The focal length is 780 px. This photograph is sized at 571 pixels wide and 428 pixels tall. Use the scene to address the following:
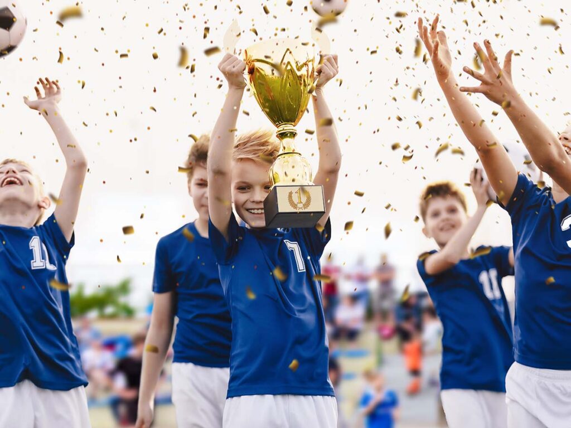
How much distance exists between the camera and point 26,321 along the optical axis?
3619mm

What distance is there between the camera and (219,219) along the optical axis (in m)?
3.19

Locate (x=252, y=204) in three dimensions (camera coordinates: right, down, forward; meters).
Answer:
(-0.14, -0.04, 3.30)

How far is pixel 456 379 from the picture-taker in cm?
440

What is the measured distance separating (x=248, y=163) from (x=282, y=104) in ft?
0.99

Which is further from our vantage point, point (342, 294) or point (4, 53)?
point (342, 294)

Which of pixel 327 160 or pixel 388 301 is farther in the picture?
pixel 388 301

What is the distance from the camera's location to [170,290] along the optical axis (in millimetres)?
4422

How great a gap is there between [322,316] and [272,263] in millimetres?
304

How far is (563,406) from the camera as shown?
315 cm

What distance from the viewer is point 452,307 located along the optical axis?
459cm

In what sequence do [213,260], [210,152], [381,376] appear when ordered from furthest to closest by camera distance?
[381,376] > [213,260] > [210,152]

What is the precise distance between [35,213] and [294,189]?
1.82 m

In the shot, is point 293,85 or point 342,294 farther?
point 342,294

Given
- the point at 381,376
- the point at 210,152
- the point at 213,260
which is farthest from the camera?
the point at 381,376

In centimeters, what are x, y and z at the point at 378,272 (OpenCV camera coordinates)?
(144, 91, 1209)

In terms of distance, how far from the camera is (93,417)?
9883 millimetres

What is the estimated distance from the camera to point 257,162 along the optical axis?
3355 mm

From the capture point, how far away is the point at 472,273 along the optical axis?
15.1 ft

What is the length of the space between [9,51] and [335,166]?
2121 mm

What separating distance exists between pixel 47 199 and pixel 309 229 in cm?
162

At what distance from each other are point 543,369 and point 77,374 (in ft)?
6.89

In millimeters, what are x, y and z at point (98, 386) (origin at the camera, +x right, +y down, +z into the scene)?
(-2316, 2137, 9695)
